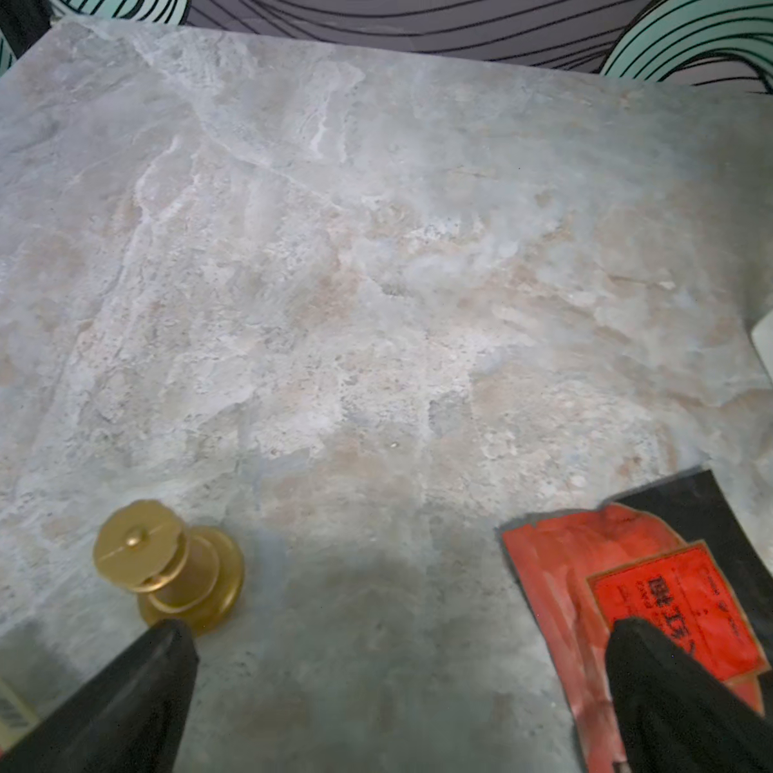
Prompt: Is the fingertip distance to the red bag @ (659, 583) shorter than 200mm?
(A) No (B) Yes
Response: (B)

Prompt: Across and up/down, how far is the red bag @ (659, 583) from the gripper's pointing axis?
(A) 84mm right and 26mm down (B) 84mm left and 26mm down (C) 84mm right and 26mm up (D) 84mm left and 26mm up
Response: (A)

